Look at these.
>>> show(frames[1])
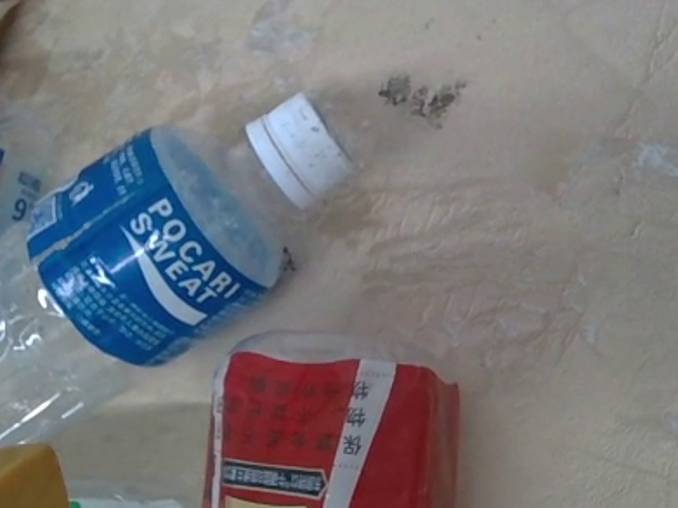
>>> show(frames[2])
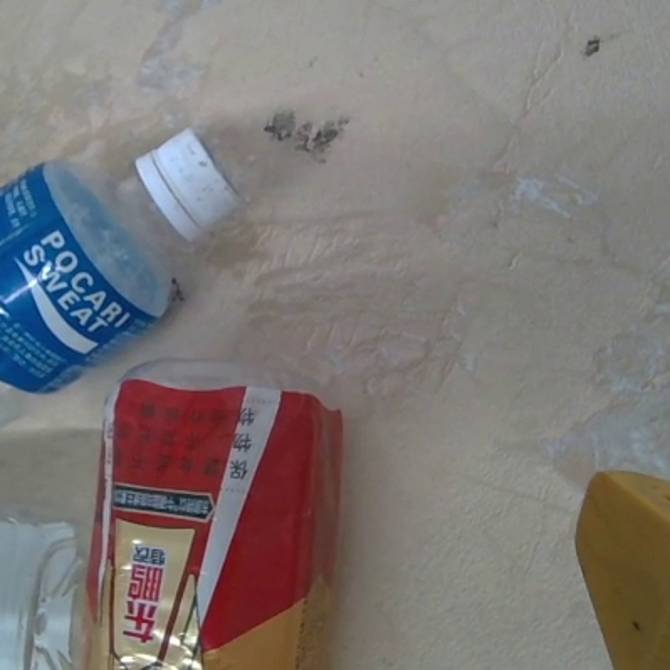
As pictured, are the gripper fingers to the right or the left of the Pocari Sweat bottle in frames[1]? right
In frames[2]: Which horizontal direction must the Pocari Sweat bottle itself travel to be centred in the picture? right
